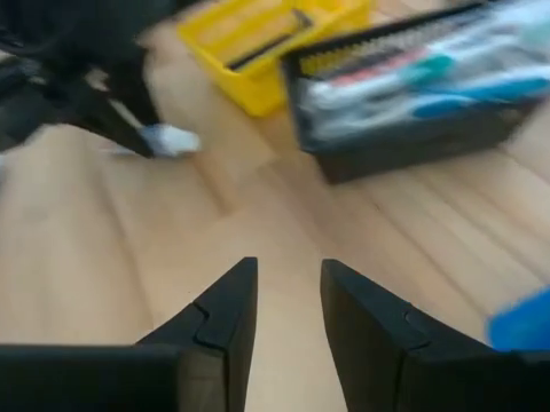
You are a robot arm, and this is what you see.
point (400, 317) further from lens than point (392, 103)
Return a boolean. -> false
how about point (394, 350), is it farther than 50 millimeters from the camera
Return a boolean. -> true
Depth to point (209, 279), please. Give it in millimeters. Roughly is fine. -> 245
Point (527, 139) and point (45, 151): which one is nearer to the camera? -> point (527, 139)
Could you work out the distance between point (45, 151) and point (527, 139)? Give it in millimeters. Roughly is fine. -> 418
